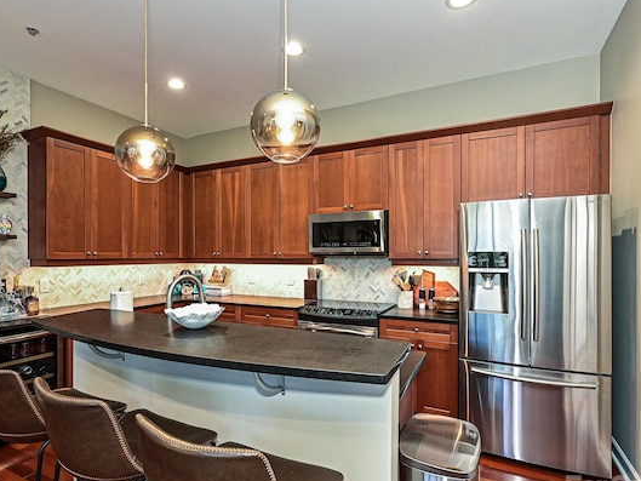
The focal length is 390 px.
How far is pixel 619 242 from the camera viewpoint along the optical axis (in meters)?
2.79

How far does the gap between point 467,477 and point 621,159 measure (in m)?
2.49

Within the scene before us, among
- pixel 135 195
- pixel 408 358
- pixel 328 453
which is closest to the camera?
pixel 328 453

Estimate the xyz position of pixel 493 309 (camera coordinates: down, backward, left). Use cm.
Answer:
(50, -287, -125)

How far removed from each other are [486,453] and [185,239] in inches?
155

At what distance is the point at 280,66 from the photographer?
136 inches

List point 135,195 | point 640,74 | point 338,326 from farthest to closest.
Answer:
point 135,195, point 338,326, point 640,74

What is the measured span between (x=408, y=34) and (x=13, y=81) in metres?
3.48

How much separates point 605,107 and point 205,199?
4.01m

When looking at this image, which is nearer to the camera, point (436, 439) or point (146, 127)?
point (436, 439)

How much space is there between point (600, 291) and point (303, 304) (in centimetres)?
253

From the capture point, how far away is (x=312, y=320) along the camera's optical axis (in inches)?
144

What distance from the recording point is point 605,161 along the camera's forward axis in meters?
3.04

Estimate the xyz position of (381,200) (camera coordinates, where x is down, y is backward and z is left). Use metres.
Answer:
(-0.38, -3.85, -0.58)

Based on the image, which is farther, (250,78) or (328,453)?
(250,78)

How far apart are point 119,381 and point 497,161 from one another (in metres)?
3.22

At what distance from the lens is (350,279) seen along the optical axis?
168 inches

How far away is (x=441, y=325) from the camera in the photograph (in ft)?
10.2

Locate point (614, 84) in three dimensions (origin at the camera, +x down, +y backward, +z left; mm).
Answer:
(-1123, -2972, -2120)

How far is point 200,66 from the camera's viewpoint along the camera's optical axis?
341cm

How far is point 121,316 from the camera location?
93.0 inches

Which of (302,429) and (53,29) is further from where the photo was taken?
(53,29)

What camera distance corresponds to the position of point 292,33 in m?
2.96
